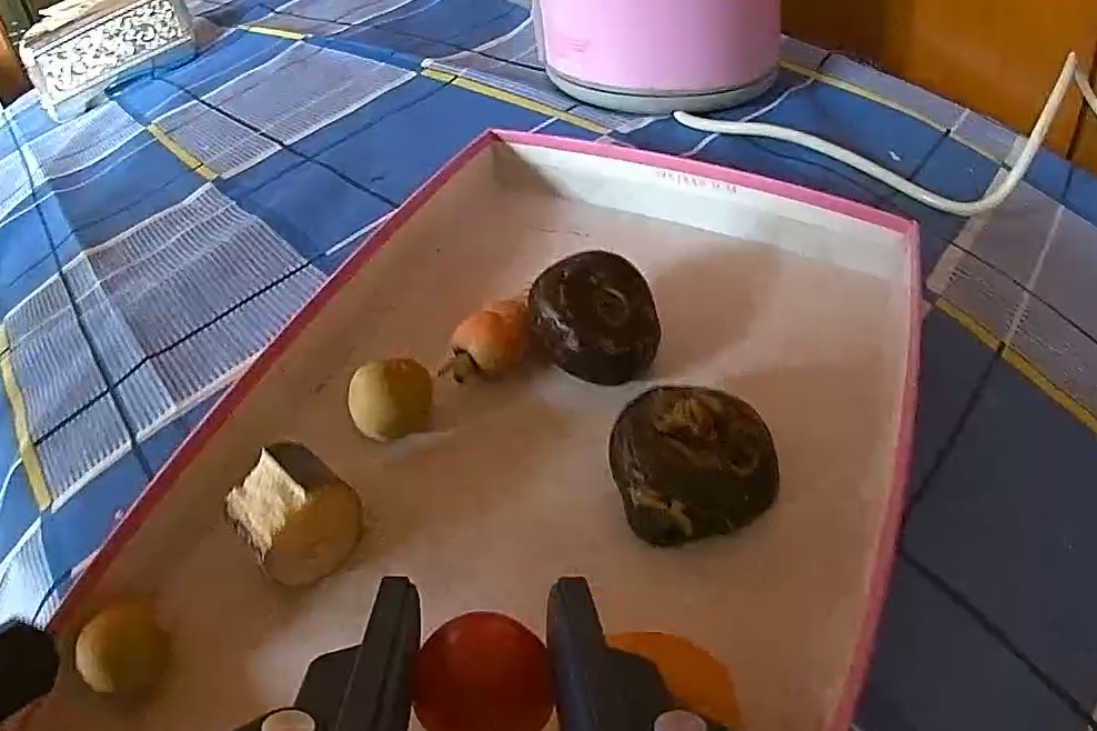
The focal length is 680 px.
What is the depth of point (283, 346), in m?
0.212
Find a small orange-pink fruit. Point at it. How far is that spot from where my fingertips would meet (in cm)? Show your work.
Where the fingertips would meet: pixel (486, 602), depth: about 12.9 cm
Small orange-pink fruit: pixel (492, 340), depth: about 21.0 cm
Forward = object depth - fingertip depth = 21.0 - 12.9 = 8.1 cm
Right of the fingertips: about 0.2 cm
Down from the fingertips: about -5.9 cm
Distance = sqrt(forward^2 + right^2 + down^2) = sqrt(8.1^2 + 0.2^2 + (-5.9)^2) = 10.0 cm
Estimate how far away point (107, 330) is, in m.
0.276
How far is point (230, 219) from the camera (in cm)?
32.6
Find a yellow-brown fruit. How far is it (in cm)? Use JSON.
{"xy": [122, 648], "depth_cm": 15.5}
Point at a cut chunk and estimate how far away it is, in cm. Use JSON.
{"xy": [298, 514], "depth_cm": 16.6}
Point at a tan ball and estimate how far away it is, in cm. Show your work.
Position in the image: (389, 398)
Edges: (348, 400), (434, 400)
Size in the image = 434 - 348 = 86 px
Actual size: about 2.6 cm
Distance = focal length * actual size / size in the image = 680 * 2.6 / 86 = 20.6 cm
